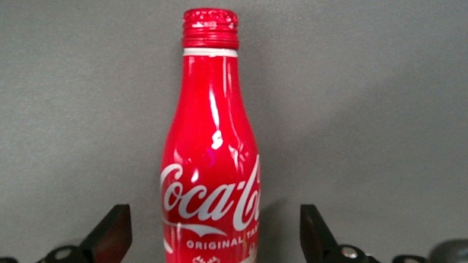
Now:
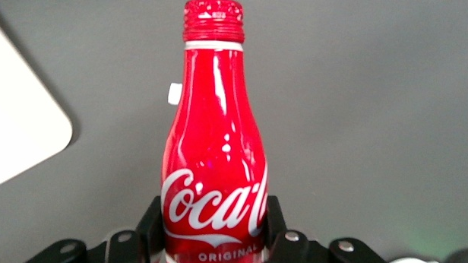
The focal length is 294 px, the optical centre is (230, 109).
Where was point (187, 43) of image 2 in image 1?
moved
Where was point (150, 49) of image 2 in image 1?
[148, 145]
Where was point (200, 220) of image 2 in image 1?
moved
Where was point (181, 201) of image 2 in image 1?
moved
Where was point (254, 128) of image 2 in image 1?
moved
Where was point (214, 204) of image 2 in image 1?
moved
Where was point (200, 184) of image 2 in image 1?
moved
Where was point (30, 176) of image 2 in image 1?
out of view
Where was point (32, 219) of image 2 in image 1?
out of view
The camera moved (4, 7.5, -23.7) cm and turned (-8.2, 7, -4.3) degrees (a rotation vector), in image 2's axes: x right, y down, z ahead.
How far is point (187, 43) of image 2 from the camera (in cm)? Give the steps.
Match in image 1: it moved, so can't triangulate
Estimated depth ≈ 12.7 cm
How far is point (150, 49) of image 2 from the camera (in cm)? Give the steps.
Match in image 1: (148, 145)
Lens distortion: small
With the camera's turn undone = (148, 145) rotated by (8.2, -7, 4.3) degrees = (107, 96)
Disparity in y = 96 - 49 = 47 px
Pixels from centre = 96 - 109 = -13 px
Depth = (focal length · move down - pixels from centre · move ahead) / disparity = (294 · 7.5 - (-13) · (-23.7)) / 47 = (2205 - 308.1) / 47 = 1896.9 / 47 = 40.4 cm
